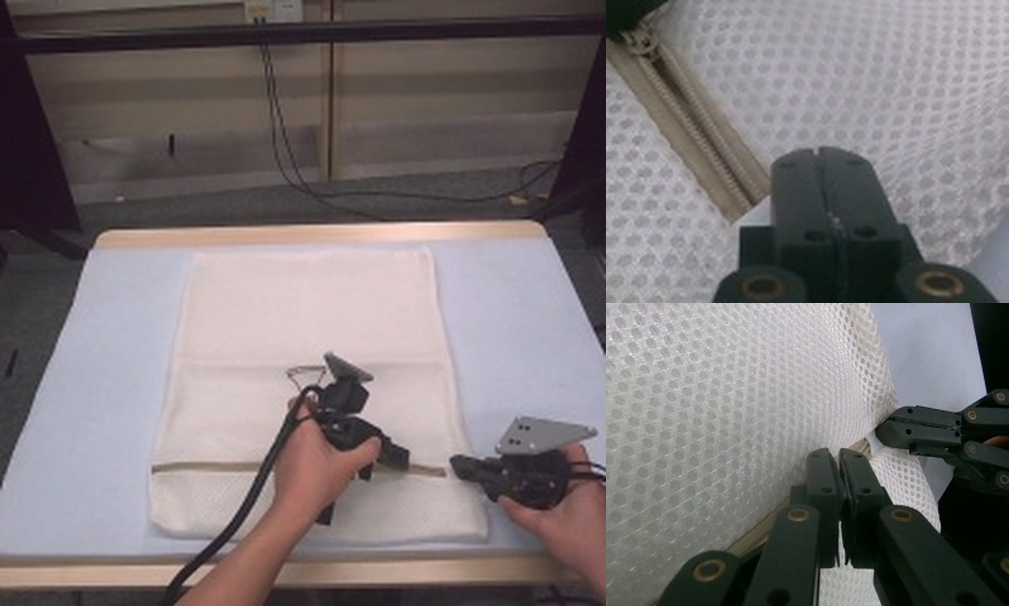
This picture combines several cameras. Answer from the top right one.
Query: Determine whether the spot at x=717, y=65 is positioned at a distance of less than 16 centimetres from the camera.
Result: yes
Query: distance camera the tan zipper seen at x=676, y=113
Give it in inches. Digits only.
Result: 4.2
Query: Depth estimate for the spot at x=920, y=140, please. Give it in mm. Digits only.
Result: 106
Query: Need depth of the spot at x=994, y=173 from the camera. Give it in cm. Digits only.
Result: 9.8
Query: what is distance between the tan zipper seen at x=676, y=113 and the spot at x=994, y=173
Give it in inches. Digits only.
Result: 2.3
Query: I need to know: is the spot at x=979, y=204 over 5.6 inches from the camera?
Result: no
